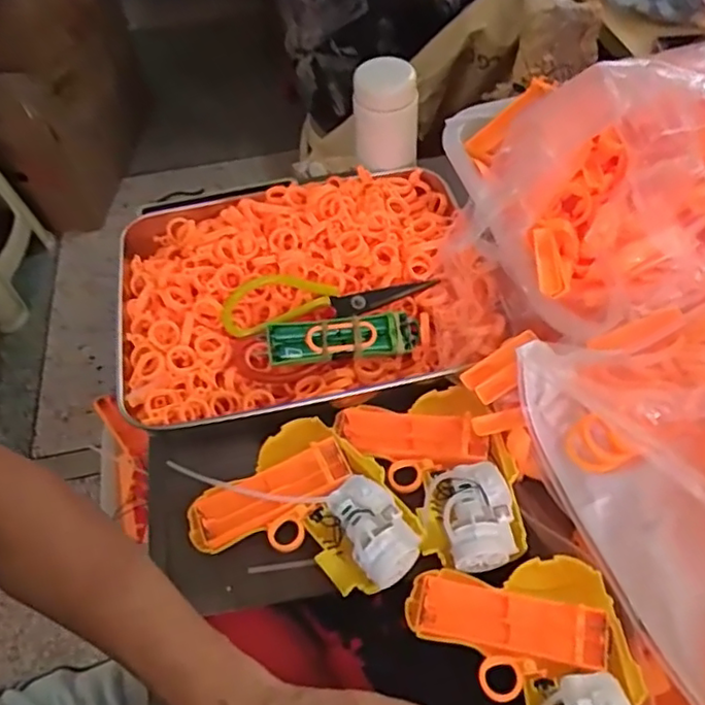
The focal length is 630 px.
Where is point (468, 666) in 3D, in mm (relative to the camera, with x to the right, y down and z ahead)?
(69, 187, 378)

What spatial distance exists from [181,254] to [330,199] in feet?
0.462

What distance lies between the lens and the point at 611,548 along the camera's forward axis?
39.2 cm

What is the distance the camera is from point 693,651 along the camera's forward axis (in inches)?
13.53

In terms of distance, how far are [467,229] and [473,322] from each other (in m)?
0.077

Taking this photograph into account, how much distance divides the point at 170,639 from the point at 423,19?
0.960m

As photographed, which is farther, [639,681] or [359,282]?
[359,282]

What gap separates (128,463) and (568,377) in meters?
0.504

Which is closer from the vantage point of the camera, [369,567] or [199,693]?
[199,693]

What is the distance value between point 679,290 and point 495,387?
0.134 metres

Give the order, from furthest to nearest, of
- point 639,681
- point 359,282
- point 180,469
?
1. point 359,282
2. point 180,469
3. point 639,681

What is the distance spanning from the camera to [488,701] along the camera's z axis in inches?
14.31

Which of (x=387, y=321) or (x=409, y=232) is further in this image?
(x=409, y=232)

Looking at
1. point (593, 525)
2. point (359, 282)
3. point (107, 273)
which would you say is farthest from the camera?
point (107, 273)

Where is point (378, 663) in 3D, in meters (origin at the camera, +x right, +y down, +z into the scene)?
(0.016, 0.194, 0.396)

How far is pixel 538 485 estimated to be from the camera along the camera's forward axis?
0.464 m

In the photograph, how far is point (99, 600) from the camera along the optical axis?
35.4 centimetres

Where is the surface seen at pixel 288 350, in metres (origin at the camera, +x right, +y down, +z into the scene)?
(-0.048, -0.001, 0.477)

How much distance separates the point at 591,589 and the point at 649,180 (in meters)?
0.266

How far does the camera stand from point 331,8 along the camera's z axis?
0.949 metres

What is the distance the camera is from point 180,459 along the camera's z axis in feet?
1.626

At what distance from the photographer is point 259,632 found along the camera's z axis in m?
0.413

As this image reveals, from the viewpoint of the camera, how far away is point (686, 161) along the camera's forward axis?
0.407 meters
